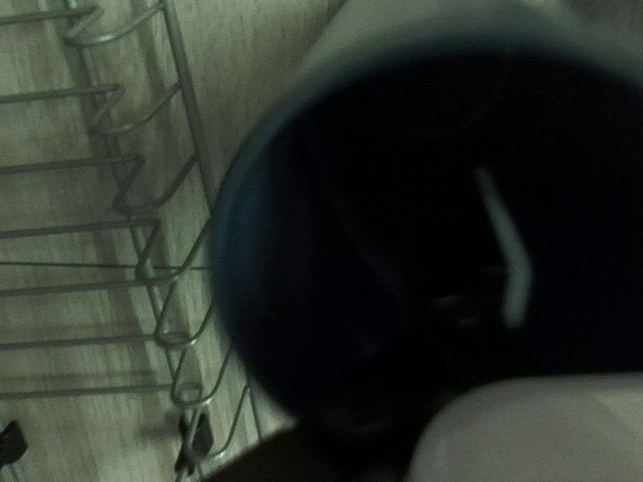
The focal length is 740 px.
| distance camera to the spot at (18, 285) | 309 mm |
| sensor-to-spot at (624, 457) distance | 73 mm |
| the spot at (12, 3) to the spot at (507, 281) depth separation | 132 mm |
| depth reading for the spot at (206, 380) | 329 mm |
| viewer distance to the spot at (72, 85) | 263 mm |
| the spot at (24, 25) z distance from camera | 253 mm |
